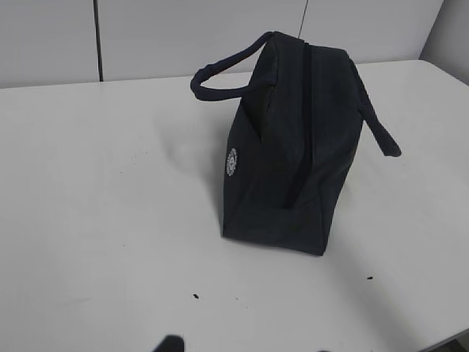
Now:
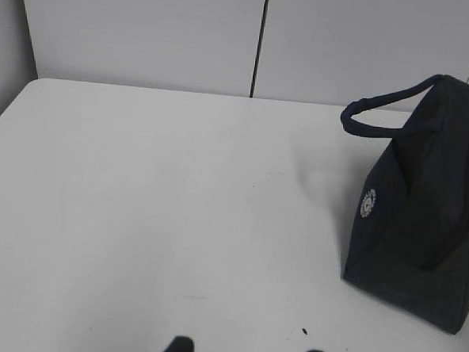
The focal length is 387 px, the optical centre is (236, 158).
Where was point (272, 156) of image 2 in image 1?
[136, 138]
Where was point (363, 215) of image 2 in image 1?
[229, 174]
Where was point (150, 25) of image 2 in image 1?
out of view
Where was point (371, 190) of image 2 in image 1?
[232, 149]
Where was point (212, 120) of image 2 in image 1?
[62, 114]
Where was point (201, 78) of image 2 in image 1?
[39, 70]
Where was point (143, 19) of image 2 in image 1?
out of view
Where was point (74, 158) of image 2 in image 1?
out of view
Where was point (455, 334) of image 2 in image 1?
[322, 255]
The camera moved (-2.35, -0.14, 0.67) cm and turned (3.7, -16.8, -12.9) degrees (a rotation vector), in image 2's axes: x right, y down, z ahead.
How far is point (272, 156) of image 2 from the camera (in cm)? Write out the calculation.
In image 1: (136, 138)
Lens distortion: small
Corrected for the turn = (136, 138) rotated by (-3.7, 16.8, 12.9) degrees = (255, 155)
Shift in x = 255 - 272 = -17 px
Pixels from centre = 255 - 236 = 19 px
Depth = (focal length * move right - pixels from centre * move ahead) / shift = (387 * (-2.35) - 19 * 0.67) / (-17) = (-909.45 - 12.73) / (-17) = -922.18 / (-17) = 54.2 cm
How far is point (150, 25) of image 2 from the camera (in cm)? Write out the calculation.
In image 1: out of view, so can't triangulate
Depth by eye ~ 60.2 cm
